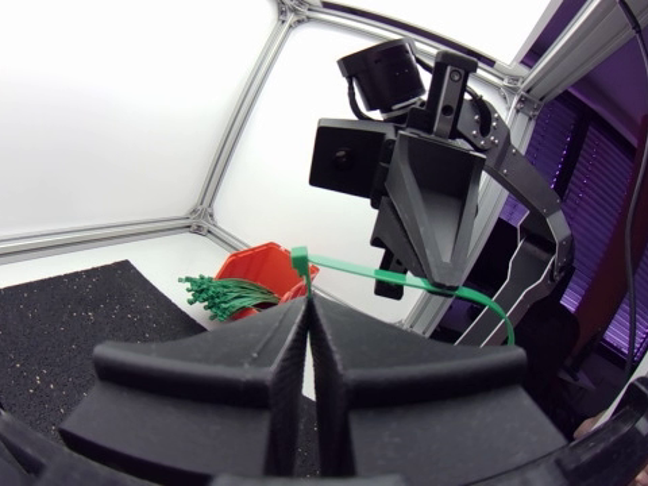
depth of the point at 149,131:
592 mm
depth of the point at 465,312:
1394 mm
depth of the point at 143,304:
478 mm
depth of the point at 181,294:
582 mm
